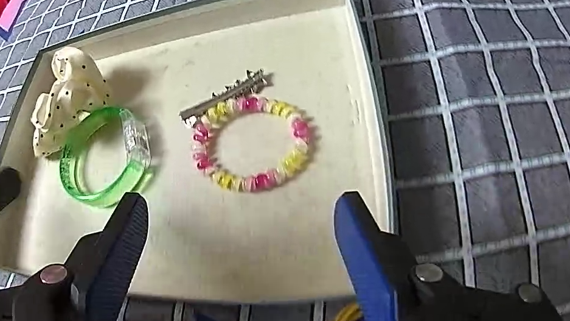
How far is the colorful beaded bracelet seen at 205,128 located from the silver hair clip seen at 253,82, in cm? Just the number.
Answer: 4.5
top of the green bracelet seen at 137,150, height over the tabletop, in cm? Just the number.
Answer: 1.9
